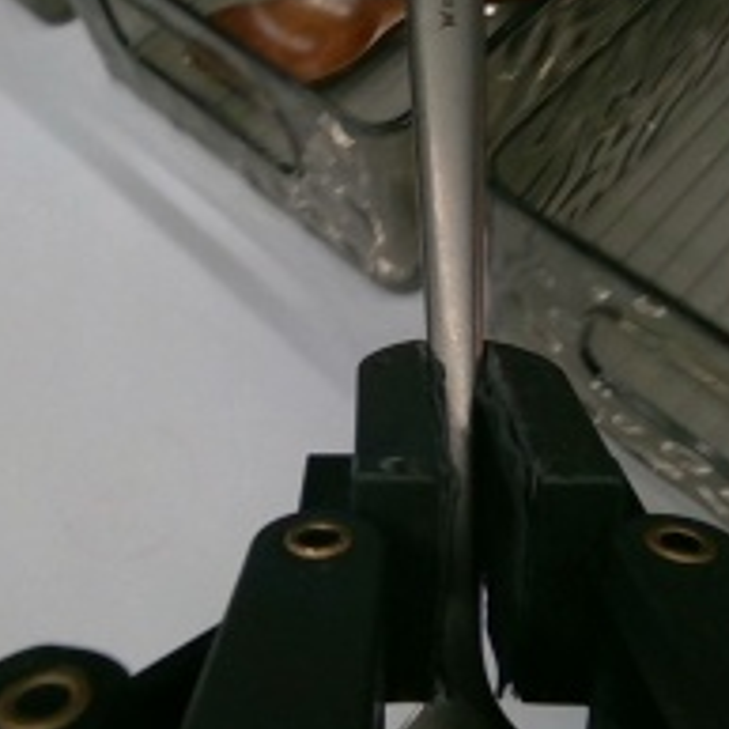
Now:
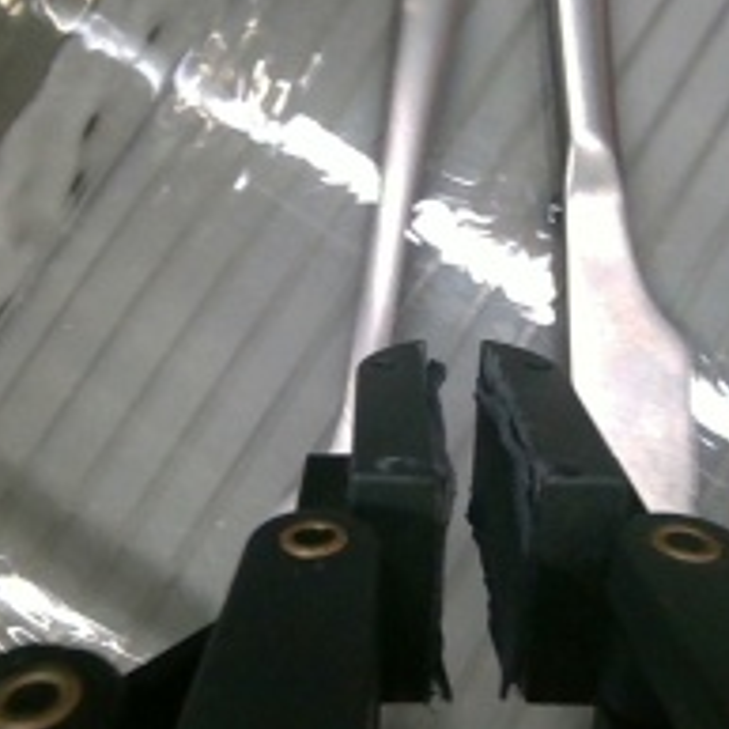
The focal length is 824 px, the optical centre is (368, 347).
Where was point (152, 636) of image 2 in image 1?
[684, 377]
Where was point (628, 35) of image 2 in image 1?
out of view
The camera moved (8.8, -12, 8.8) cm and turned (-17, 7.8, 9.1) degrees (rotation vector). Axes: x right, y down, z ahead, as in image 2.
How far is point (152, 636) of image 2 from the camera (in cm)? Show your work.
Match in image 1: (684, 377)
Lens distortion: small
Corrected for the turn = (684, 377) rotated by (17, -7.8, -9.1) degrees = (552, 90)
Parallax in y = 90 − 636 = -546 px
Pixels from centre = 90 − 347 = -257 px
Depth = (focal length × move down − pixels from centre × move ahead) ÷ parallax = (824 × (-12) − (-257) × 8.8) ÷ (-546) = (-9888 − (-2261.6)) ÷ (-546) = -7626.4 ÷ (-546) = 14.0 cm
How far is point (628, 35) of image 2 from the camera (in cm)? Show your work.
Match in image 1: out of view, so can't triangulate
Depth ≈ 15.1 cm
